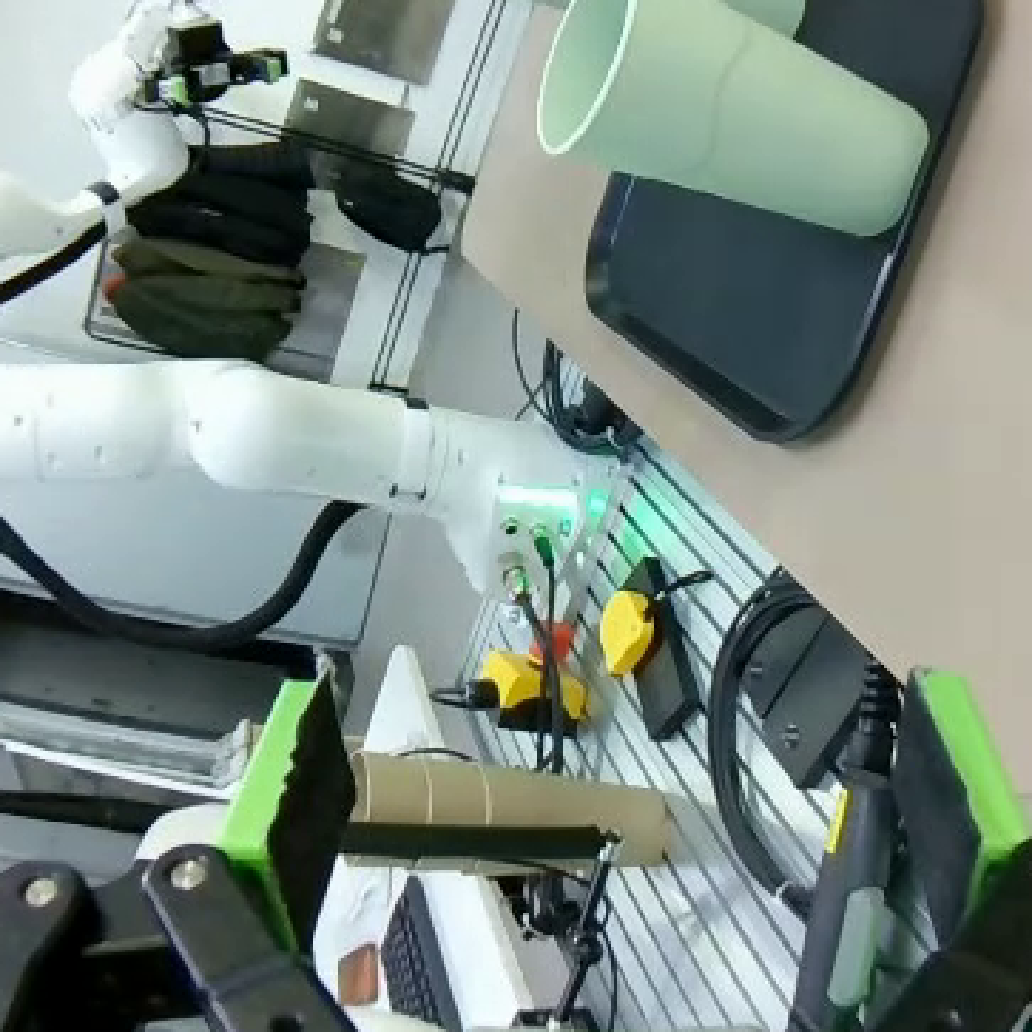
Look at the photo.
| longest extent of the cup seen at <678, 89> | 170 millimeters. |
